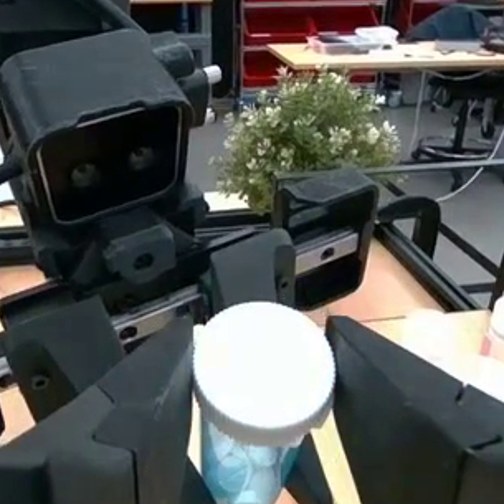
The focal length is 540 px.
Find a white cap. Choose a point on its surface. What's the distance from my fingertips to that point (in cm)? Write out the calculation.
Where the fingertips would meet: pixel (257, 335), depth ≈ 10.9 cm
White cap: pixel (263, 364), depth ≈ 9.8 cm
Forward = object depth - fingertip depth = 9.8 - 10.9 = -1.1 cm
Right of the fingertips ≈ 0.0 cm
Down from the fingertips ≈ 0.3 cm
Straight-line distance = √(forward² + right² + down²) = √((-1.1)² + 0.0² + 0.3²) = 1.1 cm
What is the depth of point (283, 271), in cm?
17.9
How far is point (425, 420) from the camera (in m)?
0.065
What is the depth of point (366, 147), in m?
0.492
